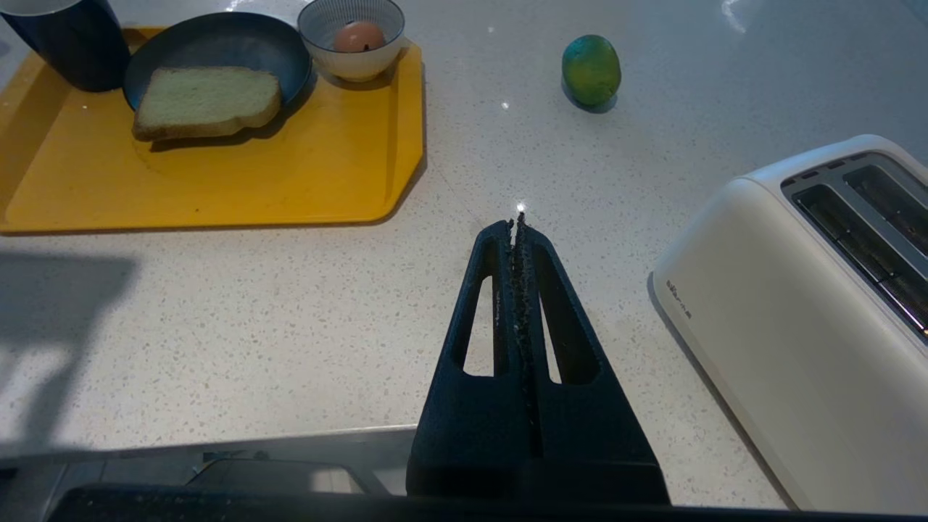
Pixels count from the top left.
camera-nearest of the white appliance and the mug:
The white appliance
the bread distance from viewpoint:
47.4 centimetres
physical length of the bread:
13.4 centimetres
